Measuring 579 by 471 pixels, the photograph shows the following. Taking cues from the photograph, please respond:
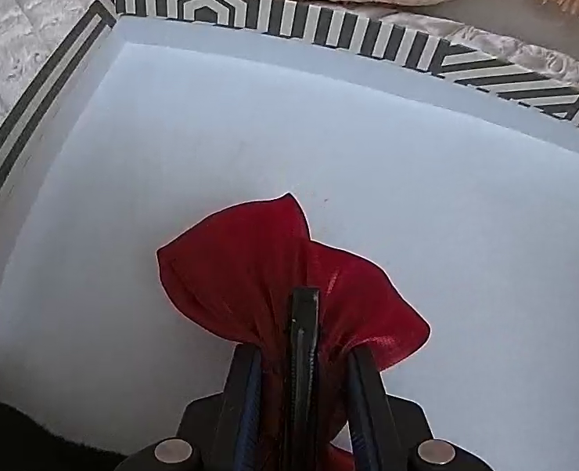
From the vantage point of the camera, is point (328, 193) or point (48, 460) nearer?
point (48, 460)

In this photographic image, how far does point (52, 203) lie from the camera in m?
0.16

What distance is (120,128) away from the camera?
0.603 ft

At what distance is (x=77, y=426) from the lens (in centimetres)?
12.6

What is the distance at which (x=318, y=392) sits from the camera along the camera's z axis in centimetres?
11.3

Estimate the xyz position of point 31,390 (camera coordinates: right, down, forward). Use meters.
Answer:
(-0.080, 0.047, 0.128)

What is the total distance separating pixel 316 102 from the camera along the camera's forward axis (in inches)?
7.95

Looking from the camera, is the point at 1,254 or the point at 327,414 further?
the point at 1,254

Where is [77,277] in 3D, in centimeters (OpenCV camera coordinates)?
(-7.1, 1.3, 15.0)

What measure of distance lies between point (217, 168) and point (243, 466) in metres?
0.12

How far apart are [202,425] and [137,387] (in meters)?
0.05

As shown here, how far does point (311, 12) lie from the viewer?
0.612ft

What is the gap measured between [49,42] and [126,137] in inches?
3.65

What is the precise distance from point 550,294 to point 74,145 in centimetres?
19.7

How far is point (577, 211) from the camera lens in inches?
7.61

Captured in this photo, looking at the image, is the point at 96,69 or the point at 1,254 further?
the point at 96,69

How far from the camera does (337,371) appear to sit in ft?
0.39
